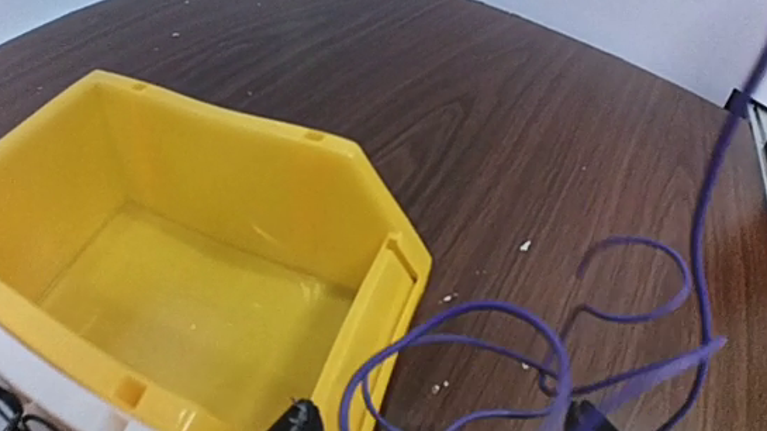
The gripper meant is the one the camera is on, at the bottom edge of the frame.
Do I correct left or right to get aligned with the empty yellow bin at 187,279? Tell me briefly. For the empty yellow bin at 187,279, it's left.
How far does the camera sit from the empty yellow bin at 187,279? Answer in a sentence. The camera is 199 millimeters from the empty yellow bin at 187,279.
